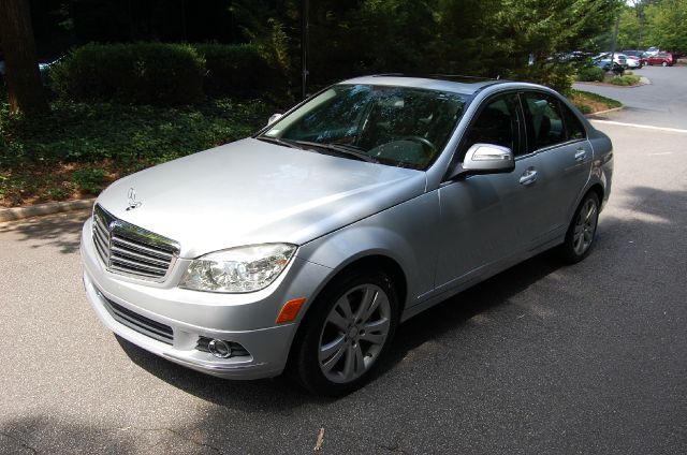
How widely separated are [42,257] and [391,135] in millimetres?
3306

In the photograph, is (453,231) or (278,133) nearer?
(453,231)

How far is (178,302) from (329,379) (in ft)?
2.97

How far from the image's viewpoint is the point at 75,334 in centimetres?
387

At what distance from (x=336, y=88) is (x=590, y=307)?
8.53 feet

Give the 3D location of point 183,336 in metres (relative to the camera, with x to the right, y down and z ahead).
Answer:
(-0.76, 0.52, 2.88)

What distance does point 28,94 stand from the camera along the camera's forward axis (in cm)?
907

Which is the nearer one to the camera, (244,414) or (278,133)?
(244,414)

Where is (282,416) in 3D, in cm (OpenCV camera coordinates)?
(-31, 97, 309)

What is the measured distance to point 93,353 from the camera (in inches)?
143

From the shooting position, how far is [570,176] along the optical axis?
4.91 meters

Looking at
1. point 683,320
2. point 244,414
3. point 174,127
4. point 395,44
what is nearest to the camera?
point 244,414

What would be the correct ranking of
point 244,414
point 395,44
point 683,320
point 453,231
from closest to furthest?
point 244,414, point 453,231, point 683,320, point 395,44

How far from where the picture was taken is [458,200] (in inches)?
147

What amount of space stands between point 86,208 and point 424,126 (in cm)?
449

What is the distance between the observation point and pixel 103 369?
11.3 feet

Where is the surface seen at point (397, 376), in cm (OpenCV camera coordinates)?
(32, 87, 354)

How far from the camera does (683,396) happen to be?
3475 millimetres

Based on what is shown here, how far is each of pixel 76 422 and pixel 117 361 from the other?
592 mm

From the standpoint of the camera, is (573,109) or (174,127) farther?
(174,127)

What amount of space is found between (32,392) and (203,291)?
123 cm

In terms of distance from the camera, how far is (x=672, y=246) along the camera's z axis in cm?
621

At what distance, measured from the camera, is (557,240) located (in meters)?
5.07
